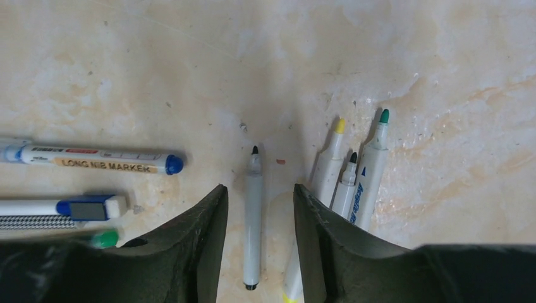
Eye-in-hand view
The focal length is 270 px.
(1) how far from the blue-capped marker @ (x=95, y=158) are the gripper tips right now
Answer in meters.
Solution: ~0.094 meters.
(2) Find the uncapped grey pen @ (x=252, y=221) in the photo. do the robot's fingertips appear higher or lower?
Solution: Higher.
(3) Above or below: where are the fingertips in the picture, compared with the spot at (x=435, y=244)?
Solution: Above.
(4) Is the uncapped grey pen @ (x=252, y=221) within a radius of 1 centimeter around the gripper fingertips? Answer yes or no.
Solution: No.
